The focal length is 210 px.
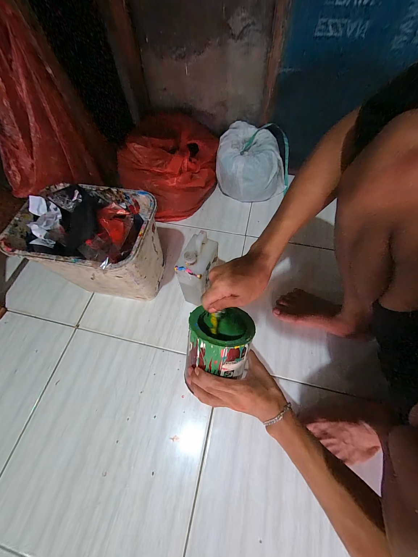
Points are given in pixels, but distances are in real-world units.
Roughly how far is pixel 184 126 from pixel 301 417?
3.278 ft

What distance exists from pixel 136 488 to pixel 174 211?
0.694 m

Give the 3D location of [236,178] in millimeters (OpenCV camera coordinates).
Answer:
(85, -310, 647)

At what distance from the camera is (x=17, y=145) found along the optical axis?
1.369 ft

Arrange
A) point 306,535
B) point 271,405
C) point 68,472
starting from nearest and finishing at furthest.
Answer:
point 271,405 < point 306,535 < point 68,472

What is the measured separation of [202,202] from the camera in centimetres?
71.1

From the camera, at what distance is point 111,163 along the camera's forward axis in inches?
24.41

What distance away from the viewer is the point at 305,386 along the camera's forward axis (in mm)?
482

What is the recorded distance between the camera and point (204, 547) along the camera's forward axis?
369 millimetres

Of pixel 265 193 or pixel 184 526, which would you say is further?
pixel 265 193

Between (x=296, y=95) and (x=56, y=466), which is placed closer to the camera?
(x=56, y=466)

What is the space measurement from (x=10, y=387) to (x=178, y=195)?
2.199ft

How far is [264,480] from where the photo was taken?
1.374 feet

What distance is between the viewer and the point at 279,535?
1.260ft

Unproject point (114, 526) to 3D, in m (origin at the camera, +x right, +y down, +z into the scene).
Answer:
(-0.176, 0.460, 0.388)

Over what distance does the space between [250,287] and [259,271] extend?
2.8cm

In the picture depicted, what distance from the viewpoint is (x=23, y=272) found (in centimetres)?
62.0

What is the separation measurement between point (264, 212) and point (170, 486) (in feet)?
2.503

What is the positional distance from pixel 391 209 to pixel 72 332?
2.241 ft

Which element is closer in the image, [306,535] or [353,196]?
[353,196]

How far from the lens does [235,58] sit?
0.637 m

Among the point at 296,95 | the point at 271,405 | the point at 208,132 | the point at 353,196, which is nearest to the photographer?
the point at 353,196

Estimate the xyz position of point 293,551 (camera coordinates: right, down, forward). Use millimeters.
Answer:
(152, 489, 374)
